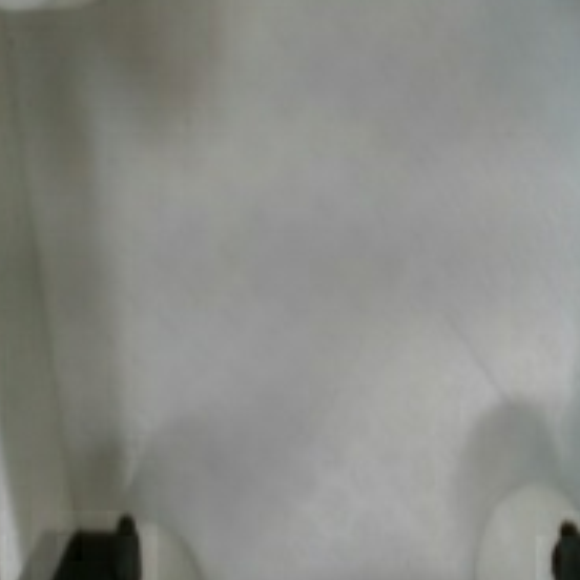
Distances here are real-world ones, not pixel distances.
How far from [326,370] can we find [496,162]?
0.06 meters

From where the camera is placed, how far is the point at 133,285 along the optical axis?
5.41 inches

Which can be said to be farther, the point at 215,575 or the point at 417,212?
the point at 215,575

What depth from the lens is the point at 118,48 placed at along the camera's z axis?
0.13 meters

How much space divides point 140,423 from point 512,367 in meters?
0.11

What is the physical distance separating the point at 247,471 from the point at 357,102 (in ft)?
0.22

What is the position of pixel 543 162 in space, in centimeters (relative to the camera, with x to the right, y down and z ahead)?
(6.6, -1.9, 12.7)

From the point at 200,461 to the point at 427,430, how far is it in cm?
6.6

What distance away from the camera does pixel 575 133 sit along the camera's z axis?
0.411ft

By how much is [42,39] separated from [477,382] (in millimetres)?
125

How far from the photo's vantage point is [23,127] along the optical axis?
13.1 centimetres

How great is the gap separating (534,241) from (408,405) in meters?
0.04

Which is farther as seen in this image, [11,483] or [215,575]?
[215,575]

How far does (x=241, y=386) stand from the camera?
14.1 cm

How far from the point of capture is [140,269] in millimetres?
137

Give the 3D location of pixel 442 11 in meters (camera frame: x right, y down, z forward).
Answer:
(0.038, -0.039, 0.122)

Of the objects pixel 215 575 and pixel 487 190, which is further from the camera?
pixel 215 575

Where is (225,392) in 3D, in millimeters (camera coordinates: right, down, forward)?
(-18, 16, 142)

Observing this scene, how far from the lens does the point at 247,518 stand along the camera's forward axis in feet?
0.49

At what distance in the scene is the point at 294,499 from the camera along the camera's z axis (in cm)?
14.7

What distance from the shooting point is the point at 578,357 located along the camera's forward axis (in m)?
0.14
